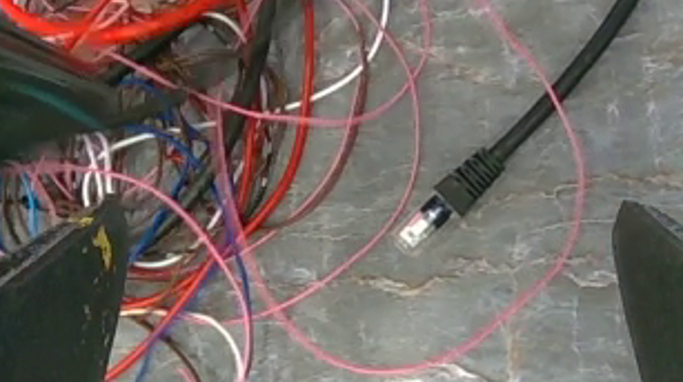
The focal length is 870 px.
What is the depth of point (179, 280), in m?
0.322
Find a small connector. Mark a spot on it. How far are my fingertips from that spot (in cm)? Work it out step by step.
Where the fingertips would meet: at (369, 225), depth: about 14.9 cm
Small connector: at (466, 185), depth: about 29.3 cm
Forward = object depth - fingertip depth = 29.3 - 14.9 = 14.4 cm
Right of the fingertips: about 3.1 cm
Down from the fingertips: about 0.7 cm
Distance = sqrt(forward^2 + right^2 + down^2) = sqrt(14.4^2 + 3.1^2 + 0.7^2) = 14.7 cm
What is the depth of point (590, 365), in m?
0.266
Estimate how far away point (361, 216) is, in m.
0.308
